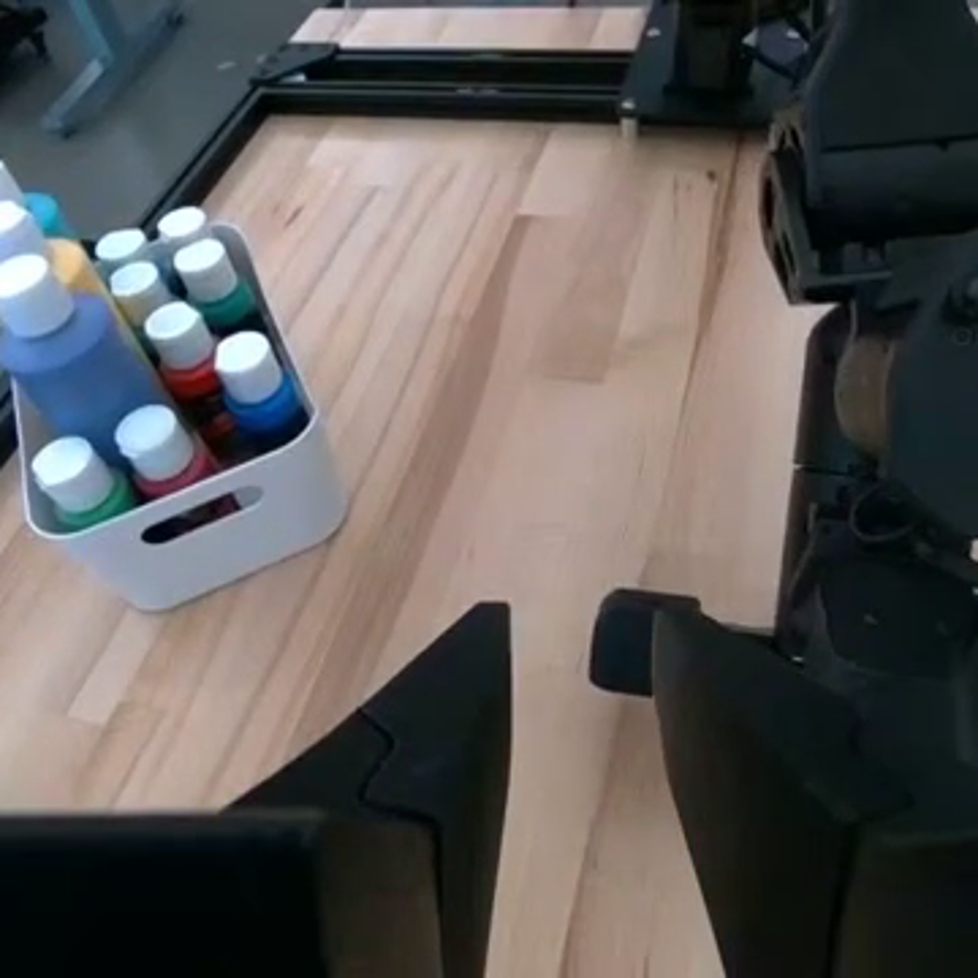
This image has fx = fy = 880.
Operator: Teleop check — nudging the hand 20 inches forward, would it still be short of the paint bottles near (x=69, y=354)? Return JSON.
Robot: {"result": false}
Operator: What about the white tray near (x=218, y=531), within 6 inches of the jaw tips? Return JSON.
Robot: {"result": false}
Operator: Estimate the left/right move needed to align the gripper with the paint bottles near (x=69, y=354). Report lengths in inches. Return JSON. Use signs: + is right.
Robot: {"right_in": -7.6}
